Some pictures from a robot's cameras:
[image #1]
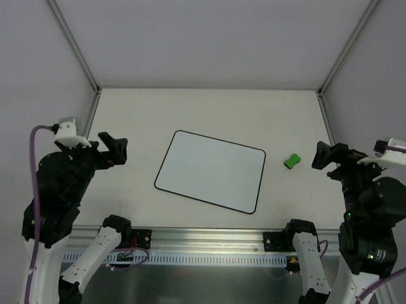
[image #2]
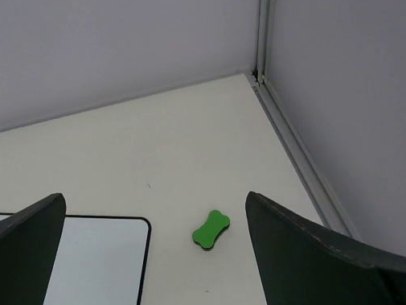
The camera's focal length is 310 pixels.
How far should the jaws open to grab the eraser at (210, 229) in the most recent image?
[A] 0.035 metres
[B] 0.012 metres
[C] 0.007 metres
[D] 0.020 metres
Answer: [A] 0.035 metres
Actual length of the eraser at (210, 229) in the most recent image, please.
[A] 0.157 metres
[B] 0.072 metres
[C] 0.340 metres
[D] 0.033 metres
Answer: [B] 0.072 metres
